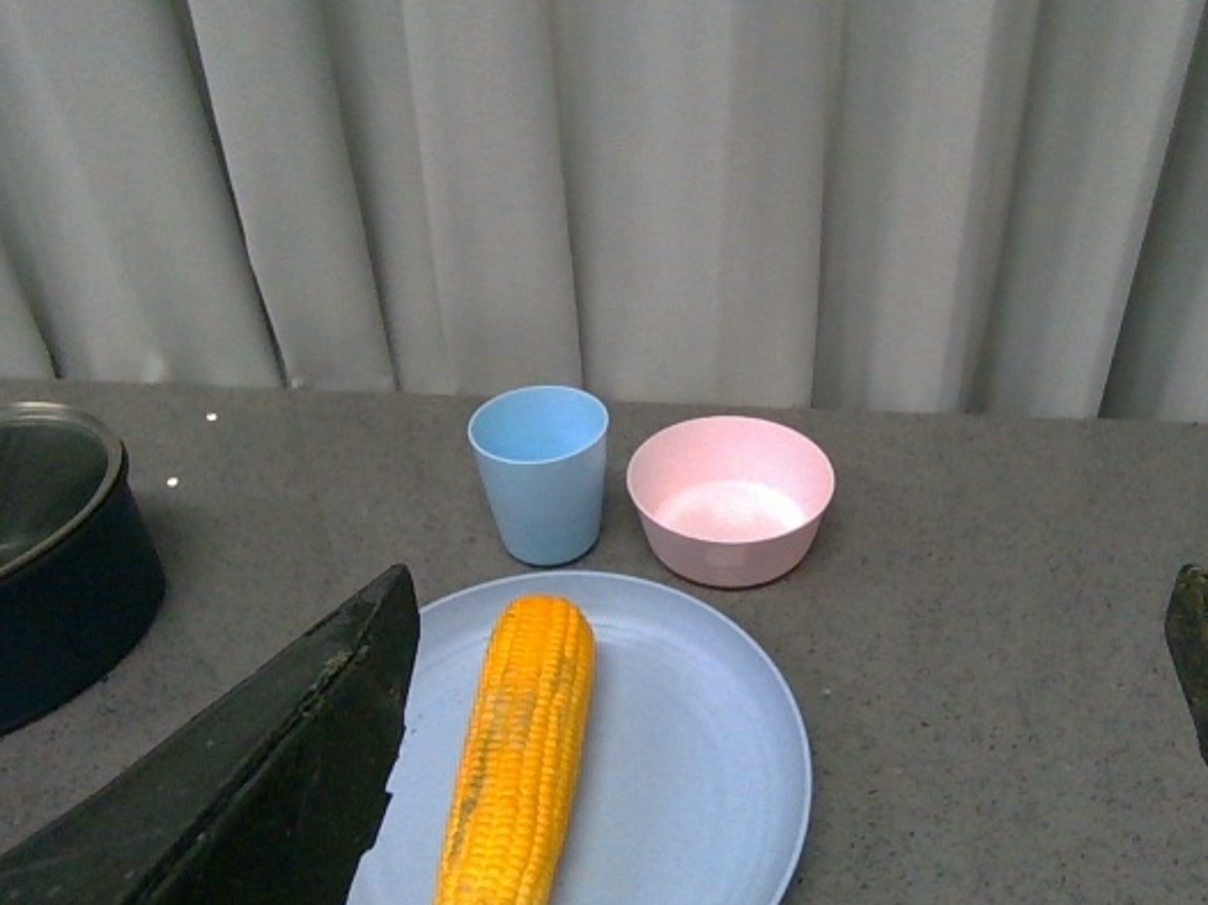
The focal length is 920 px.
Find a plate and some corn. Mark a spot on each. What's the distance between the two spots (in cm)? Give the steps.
Plate: pixel (690, 818), depth ≈ 38.6 cm
Corn: pixel (527, 726), depth ≈ 37.5 cm
Offset in the image plane ≈ 8.0 cm
Depth offset = 38.6 − 37.5 = 1.1 cm
Straight-line distance = √(offset in the image plane² + depth offset²) = √(8.0² + 1.1²) = 8.1 cm
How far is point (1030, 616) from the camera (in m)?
0.498
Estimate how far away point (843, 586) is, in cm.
52.0
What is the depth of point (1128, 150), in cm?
57.9
